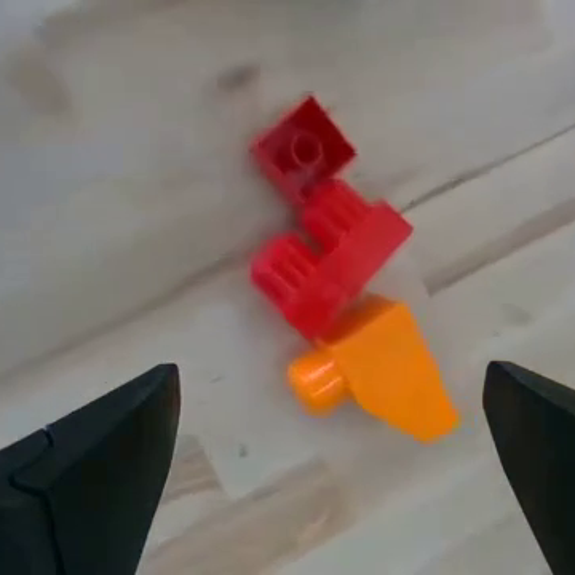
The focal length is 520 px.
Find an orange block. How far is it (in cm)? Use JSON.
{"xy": [369, 364], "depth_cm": 21.6}
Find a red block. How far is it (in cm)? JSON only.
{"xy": [302, 152], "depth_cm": 21.0}
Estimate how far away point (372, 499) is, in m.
0.259
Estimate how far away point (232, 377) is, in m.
0.234
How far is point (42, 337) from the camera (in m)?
0.212
